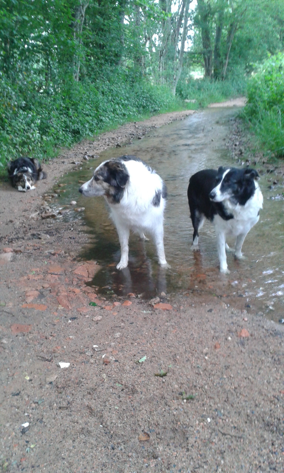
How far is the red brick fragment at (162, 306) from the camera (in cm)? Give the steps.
Edge pixels: (153, 305), (172, 307)
Physical size: about 23.0 cm
Apparent size = sqrt((172 - 153)^2 + (307 - 305)^2) = 19 px
Focal length: about 340 px
Depth = focal length * physical size / apparent size = 340 * 23.0 / 19 = 411.6 cm
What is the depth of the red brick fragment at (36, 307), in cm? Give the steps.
Edge pixels: (22, 304), (46, 308)
Physical size: about 28.0 cm
Apparent size = sqrt((46 - 22)^2 + (308 - 304)^2) = 24 px
Depth = focal length * physical size / apparent size = 340 * 28.0 / 24 = 396.7 cm
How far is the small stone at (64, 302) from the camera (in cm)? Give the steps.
Edge pixels: (62, 294), (68, 309)
Physical size: about 19.8 cm
Apparent size = sqrt((68 - 62)^2 + (309 - 294)^2) = 16 px
Depth = focal length * physical size / apparent size = 340 * 19.8 / 16 = 420.8 cm
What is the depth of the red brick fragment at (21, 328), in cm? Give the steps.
Edge pixels: (10, 328), (31, 328)
Physical size: about 21.3 cm
Apparent size = 31 - 10 = 21 px
Depth = focal length * physical size / apparent size = 340 * 21.3 / 21 = 344.9 cm
